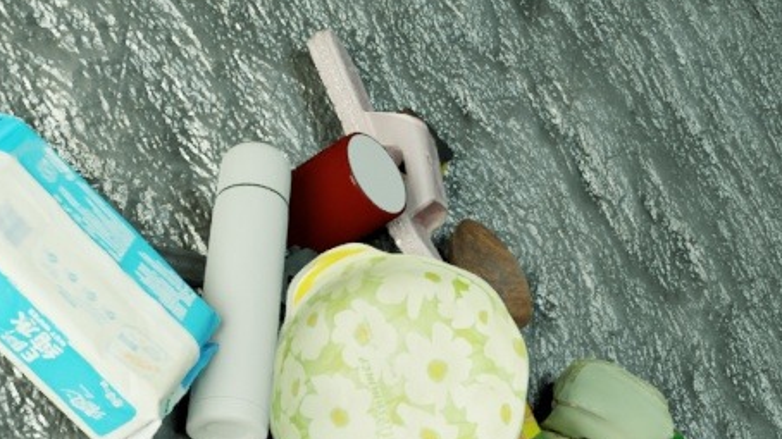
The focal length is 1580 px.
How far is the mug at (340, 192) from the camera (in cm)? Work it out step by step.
Opposite edges: (349, 133), (349, 243)
Actual size ~ 8.5 cm
Size in the image = 243 - 133 = 110 px
Distance from the camera = focal length * actual size / size in the image = 1580 * 8.5 / 110 = 122.1 cm
